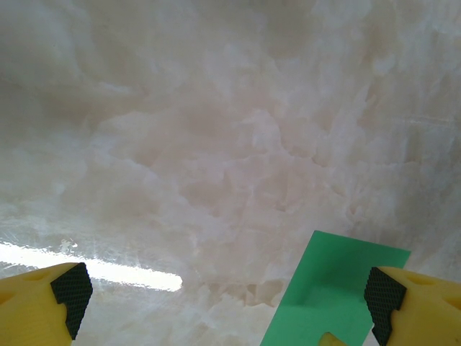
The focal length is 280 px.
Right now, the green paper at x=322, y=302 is 23.0 cm from the gripper tips.
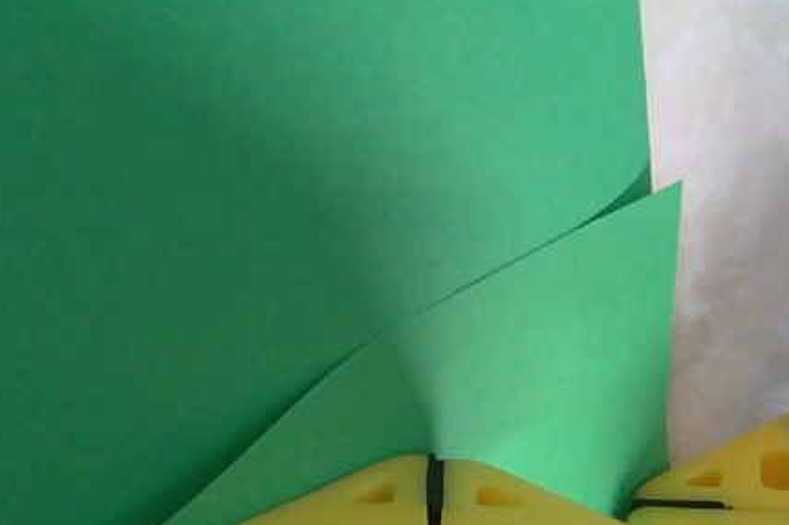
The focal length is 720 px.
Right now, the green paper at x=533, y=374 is 2.2 cm from the gripper tips.
